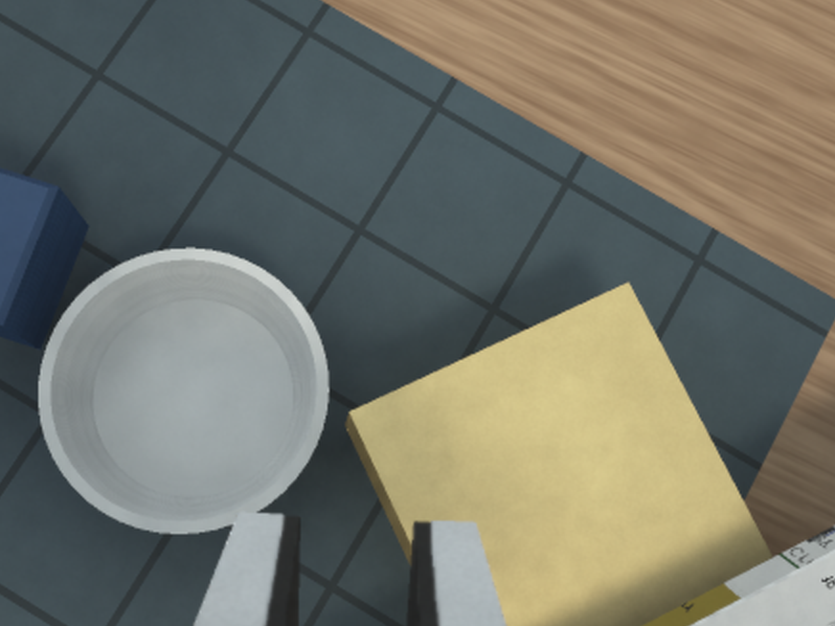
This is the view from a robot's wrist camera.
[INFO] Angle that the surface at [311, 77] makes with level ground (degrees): 0
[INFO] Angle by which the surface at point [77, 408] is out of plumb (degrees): 23
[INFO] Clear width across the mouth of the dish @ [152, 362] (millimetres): 60
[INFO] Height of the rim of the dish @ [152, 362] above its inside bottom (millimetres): 17
